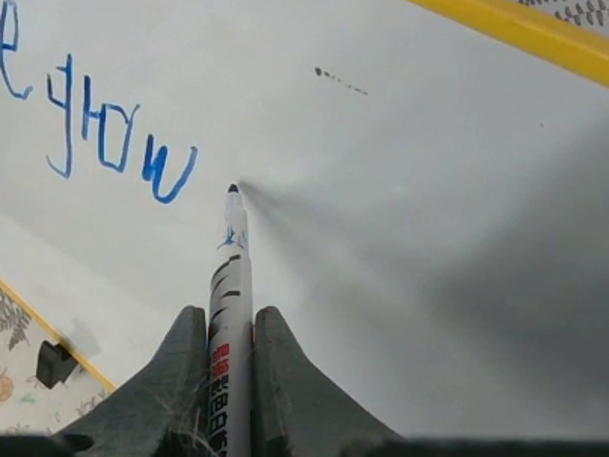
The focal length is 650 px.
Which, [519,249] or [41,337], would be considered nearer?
[519,249]

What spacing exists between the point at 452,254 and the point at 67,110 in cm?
15.6

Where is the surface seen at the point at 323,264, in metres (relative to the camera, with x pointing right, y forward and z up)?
(0.005, 0.191, -0.011)

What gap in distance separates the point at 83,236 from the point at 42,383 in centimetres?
16.9

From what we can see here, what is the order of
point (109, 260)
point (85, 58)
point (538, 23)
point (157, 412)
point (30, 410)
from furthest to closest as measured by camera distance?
point (30, 410) > point (109, 260) > point (85, 58) > point (538, 23) > point (157, 412)

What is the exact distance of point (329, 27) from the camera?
14.7 cm

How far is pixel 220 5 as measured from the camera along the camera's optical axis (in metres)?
0.165

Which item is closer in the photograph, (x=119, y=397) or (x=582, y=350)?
(x=119, y=397)

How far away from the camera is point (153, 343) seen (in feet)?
0.959

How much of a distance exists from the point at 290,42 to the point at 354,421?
0.101 meters

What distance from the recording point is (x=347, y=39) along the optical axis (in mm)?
146

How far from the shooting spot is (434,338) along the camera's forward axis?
177mm

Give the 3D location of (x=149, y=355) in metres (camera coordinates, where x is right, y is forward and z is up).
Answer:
(-0.073, 0.300, -0.060)

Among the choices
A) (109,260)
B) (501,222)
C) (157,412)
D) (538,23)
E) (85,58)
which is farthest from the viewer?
(109,260)

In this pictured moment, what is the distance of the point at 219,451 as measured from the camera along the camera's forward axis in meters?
0.096

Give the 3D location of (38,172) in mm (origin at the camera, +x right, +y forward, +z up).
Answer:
(-119, 280, 25)

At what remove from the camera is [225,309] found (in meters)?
0.137

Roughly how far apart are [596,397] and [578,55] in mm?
78

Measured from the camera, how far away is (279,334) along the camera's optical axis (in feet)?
0.394

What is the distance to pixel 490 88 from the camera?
0.427 feet

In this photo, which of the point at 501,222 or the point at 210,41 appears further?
the point at 210,41

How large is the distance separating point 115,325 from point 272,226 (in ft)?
0.485
